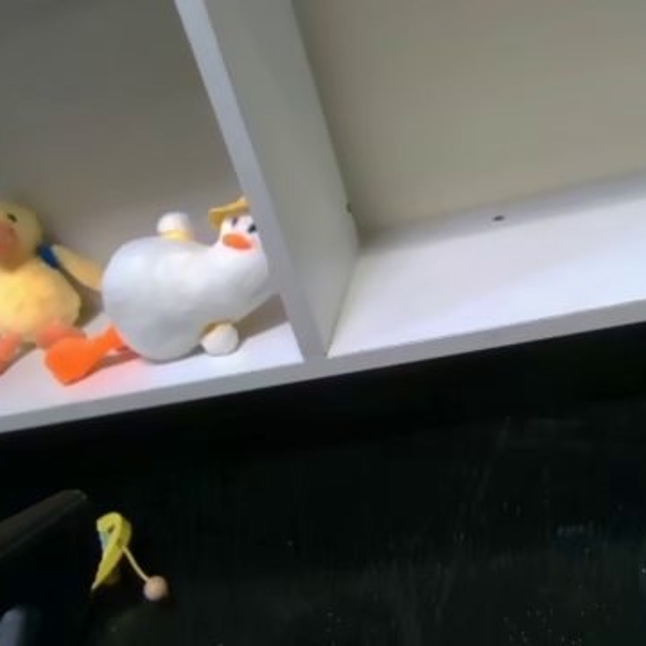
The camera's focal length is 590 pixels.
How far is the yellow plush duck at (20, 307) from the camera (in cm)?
45.0
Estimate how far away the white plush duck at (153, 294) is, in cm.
35.8
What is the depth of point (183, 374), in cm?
34.6
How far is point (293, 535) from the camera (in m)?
0.337
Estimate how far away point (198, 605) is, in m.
0.311
